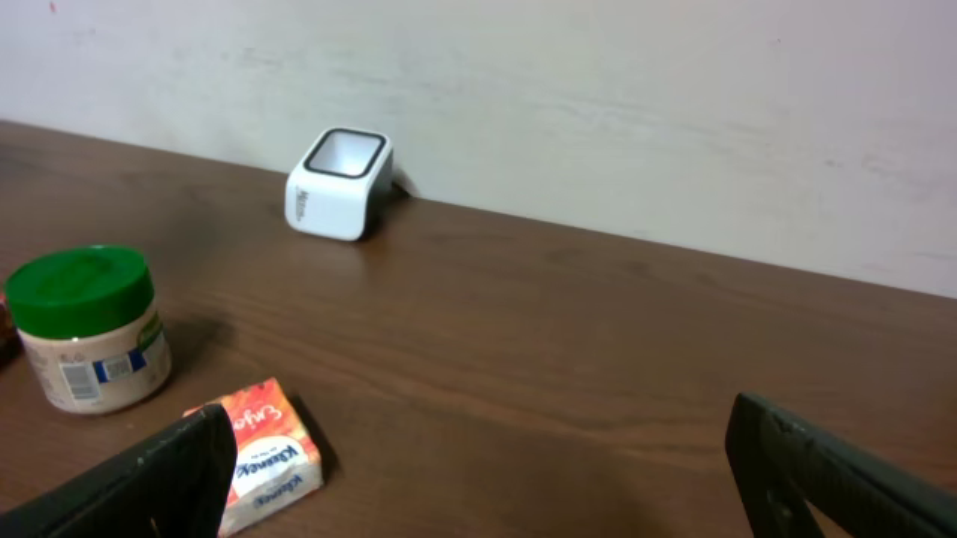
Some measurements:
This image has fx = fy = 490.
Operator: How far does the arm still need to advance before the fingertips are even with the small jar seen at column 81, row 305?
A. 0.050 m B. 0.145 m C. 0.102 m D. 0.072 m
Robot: B.
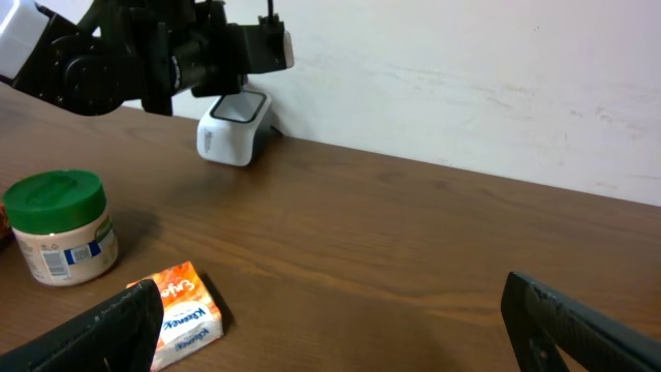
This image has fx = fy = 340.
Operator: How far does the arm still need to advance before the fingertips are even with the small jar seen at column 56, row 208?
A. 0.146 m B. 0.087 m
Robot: A.
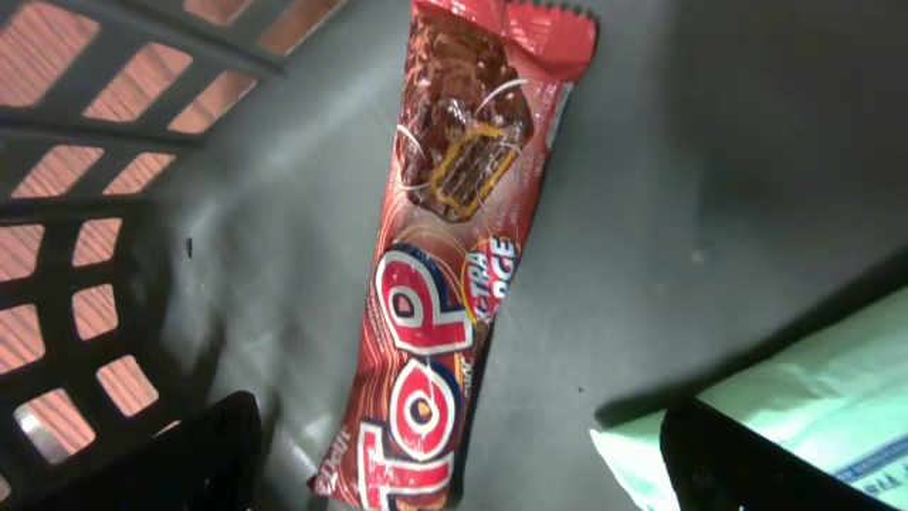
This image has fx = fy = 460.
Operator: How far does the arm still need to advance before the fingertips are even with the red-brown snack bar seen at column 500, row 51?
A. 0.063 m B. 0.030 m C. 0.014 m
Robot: A.
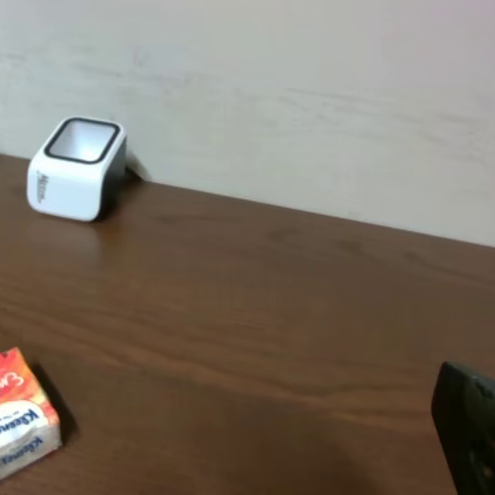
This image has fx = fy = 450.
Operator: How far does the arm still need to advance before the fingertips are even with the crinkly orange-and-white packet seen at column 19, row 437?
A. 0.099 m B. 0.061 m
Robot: A.
